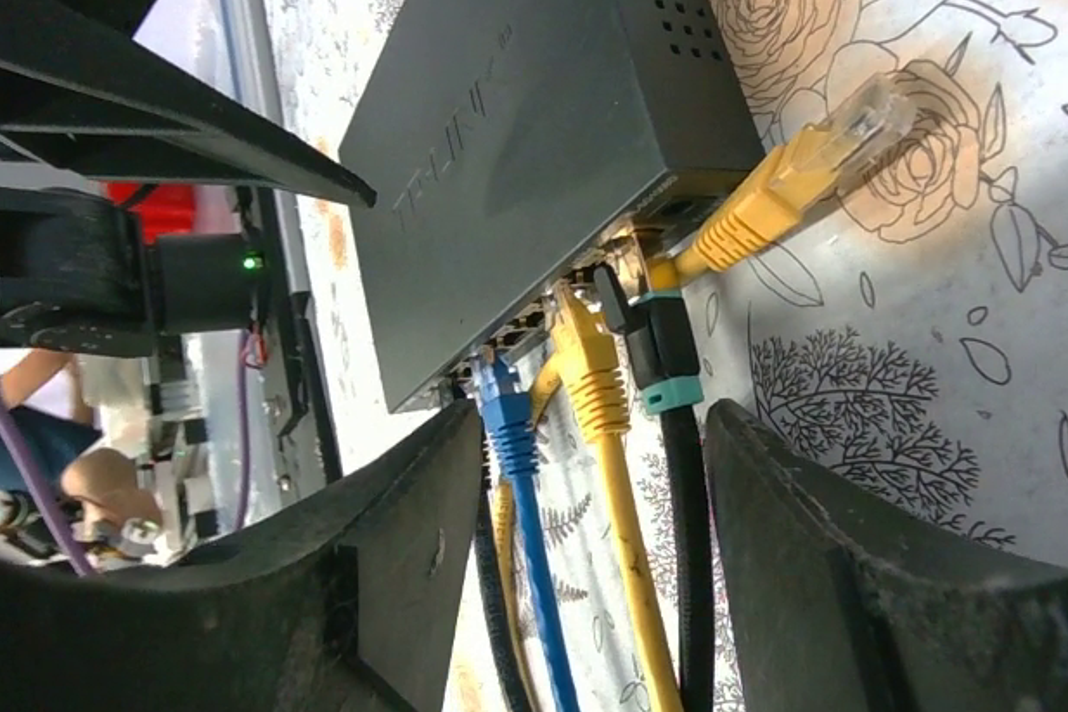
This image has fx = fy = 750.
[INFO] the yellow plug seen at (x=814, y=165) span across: 1 centimetre
